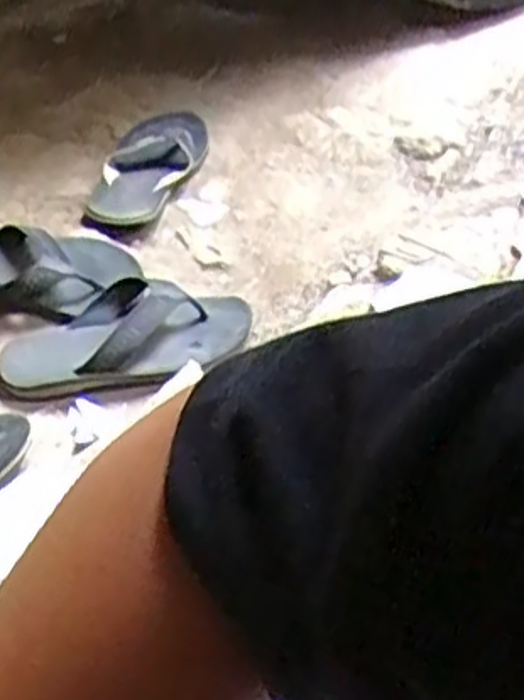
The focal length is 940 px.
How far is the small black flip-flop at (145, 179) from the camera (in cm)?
122.7
